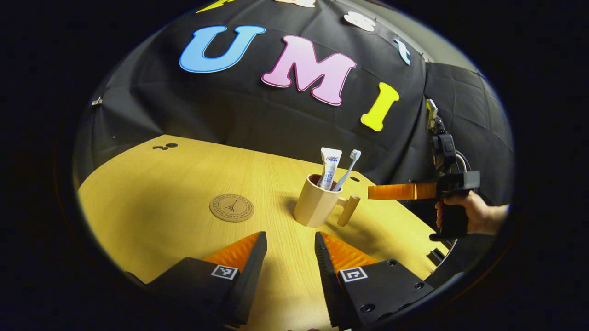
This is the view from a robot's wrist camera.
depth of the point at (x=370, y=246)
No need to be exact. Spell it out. two hundred sixty millimetres
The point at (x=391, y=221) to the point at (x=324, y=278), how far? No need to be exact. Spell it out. four hundred forty-nine millimetres
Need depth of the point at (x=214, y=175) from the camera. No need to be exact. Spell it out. three hundred sixty-seven millimetres
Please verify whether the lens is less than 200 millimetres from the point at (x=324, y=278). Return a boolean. true
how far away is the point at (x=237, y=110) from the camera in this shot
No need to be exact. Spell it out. five hundred thirteen millimetres
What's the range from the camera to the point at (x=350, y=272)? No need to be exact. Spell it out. sixty-five millimetres
